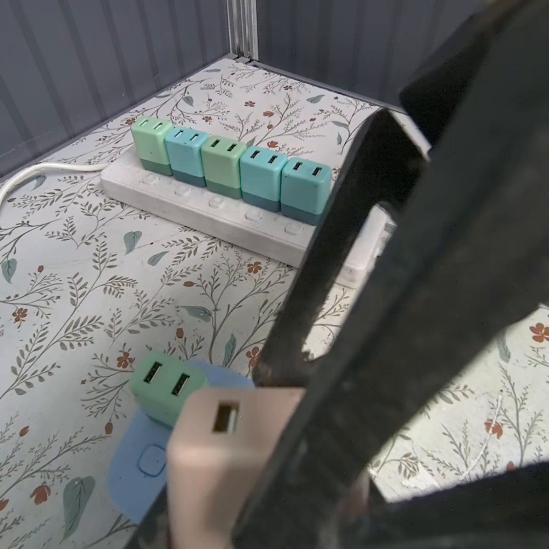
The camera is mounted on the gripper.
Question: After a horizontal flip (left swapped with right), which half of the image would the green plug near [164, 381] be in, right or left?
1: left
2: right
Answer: 2

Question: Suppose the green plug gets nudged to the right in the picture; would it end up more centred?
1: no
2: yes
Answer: 2

